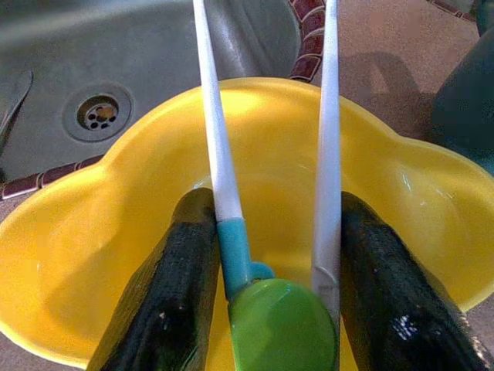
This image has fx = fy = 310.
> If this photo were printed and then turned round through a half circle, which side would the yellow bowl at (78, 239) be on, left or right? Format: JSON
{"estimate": "right"}
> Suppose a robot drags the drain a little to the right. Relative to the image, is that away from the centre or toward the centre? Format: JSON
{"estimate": "toward the centre"}
